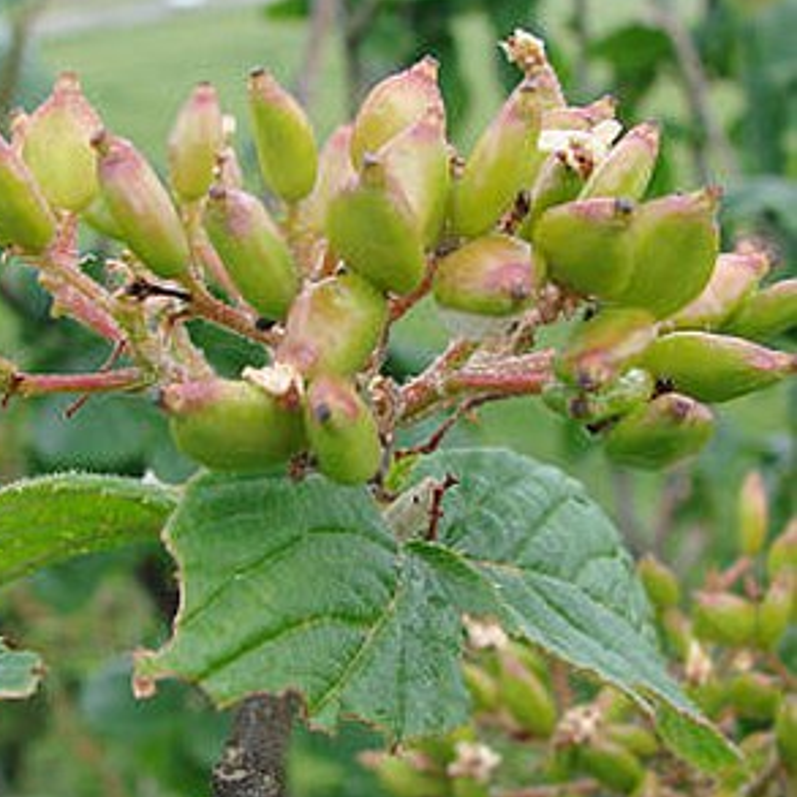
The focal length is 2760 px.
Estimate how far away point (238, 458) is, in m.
0.144
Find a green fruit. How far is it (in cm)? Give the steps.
Location: (504, 156)
Edge pixels: (463, 235), (550, 69)
Span in the image = sqrt((550 - 463)**2 + (235 - 69)**2) = 187 px
Actual span ~ 1.0 cm
Distance = focal length * actual span / span in the image = 2760 * 1.0 / 187 = 14.8 cm
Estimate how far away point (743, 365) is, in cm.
15.1
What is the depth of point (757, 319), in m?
0.157
